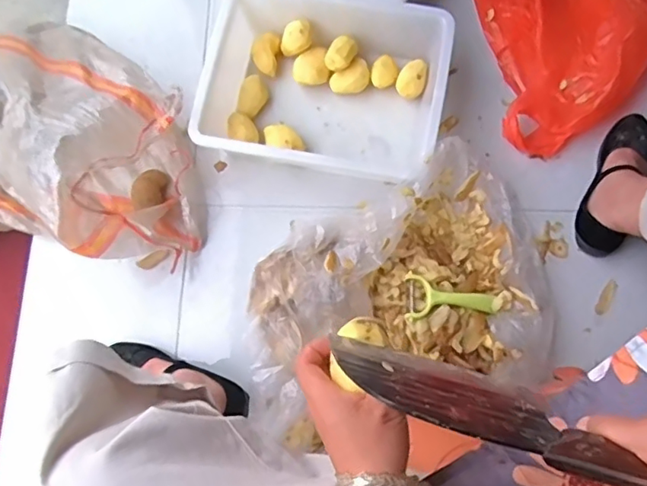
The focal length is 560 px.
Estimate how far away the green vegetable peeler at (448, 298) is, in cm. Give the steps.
Edges: (404, 279), (502, 306)
Actual size ~ 14.7 cm
Size in pixels = sqrt((502 - 404)**2 + (306 - 279)**2) = 102 px
Distance = focal length * actual size / size in pixels = 560 * 14.7 / 102 = 80.7 cm
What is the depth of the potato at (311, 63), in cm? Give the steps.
Edges: (312, 47), (312, 85)
Actual size ~ 6.3 cm
Size in pixels = 85 - 47 = 38 px
Distance = focal length * actual size / size in pixels = 560 * 6.3 / 38 = 92.8 cm
